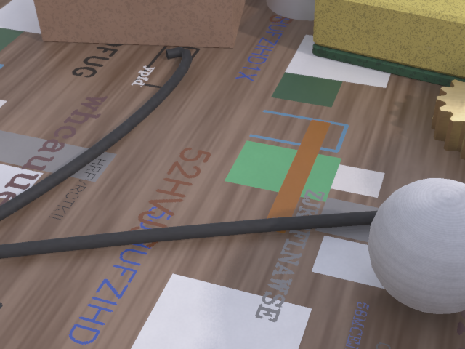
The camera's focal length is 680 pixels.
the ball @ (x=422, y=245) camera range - 7.8 inches
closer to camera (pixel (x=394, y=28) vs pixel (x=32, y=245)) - Pixel (x=32, y=245)
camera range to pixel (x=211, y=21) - 13.9 inches
